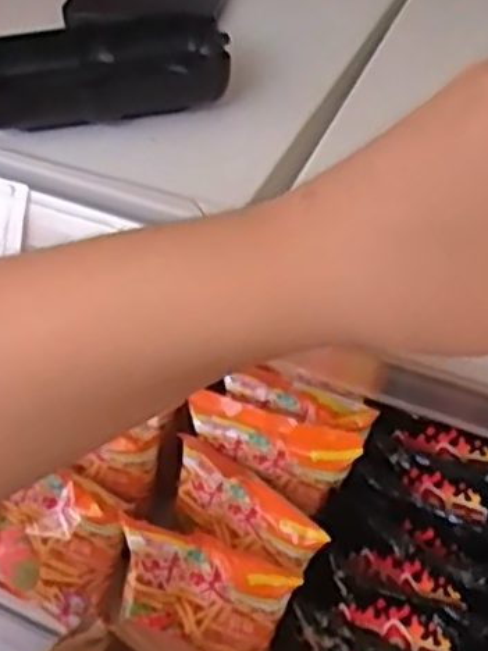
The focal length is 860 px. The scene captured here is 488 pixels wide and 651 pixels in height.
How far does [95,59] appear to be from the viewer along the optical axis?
37.4cm

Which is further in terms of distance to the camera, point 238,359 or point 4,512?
point 4,512

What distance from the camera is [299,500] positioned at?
698 millimetres

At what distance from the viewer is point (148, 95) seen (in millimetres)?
366

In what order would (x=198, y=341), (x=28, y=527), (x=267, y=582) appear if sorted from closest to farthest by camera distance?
(x=198, y=341)
(x=267, y=582)
(x=28, y=527)

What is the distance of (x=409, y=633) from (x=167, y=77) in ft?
1.461

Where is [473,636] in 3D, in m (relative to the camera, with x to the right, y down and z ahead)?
(0.161, 0.219, 0.628)

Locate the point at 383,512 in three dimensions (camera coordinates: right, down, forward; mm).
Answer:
(107, 144, 679)

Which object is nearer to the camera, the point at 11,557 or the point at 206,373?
the point at 206,373

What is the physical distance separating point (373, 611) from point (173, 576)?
5.86 inches

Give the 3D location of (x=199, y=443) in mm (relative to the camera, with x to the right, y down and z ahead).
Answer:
(-37, 96, 702)

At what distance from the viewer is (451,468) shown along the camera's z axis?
0.701 m

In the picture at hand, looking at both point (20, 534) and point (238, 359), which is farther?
point (20, 534)

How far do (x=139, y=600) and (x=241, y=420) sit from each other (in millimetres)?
161

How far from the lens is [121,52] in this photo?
1.235 feet

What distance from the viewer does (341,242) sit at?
22.7 centimetres

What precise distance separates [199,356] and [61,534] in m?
0.480

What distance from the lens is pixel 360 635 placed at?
0.633 metres

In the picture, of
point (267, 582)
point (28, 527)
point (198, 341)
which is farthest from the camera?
point (28, 527)

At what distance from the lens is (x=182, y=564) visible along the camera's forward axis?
64.9 centimetres

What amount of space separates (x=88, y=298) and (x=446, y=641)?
1.582 feet

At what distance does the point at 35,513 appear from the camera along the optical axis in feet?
2.273

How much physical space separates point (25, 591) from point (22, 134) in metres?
0.497
